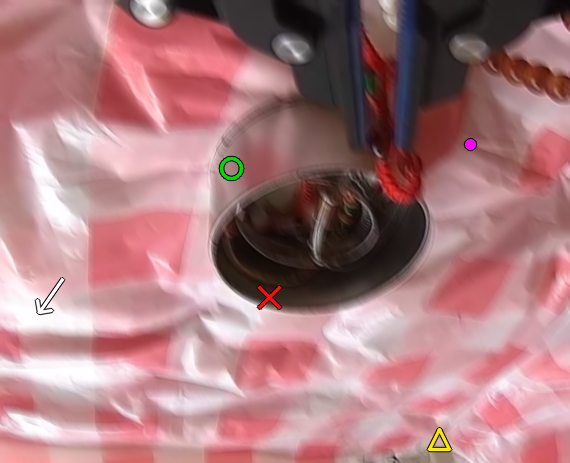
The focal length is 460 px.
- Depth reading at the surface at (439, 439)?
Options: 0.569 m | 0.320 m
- 0.569 m
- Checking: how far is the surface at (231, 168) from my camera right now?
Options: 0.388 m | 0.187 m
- 0.187 m
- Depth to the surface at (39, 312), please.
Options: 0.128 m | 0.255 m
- 0.255 m
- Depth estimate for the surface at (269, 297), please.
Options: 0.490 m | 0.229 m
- 0.229 m
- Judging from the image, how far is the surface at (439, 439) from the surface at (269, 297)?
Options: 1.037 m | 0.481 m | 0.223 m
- 0.481 m
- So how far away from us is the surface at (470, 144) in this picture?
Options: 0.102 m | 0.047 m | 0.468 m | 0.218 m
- 0.218 m
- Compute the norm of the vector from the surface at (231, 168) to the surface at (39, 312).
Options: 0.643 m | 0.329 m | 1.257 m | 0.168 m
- 0.168 m
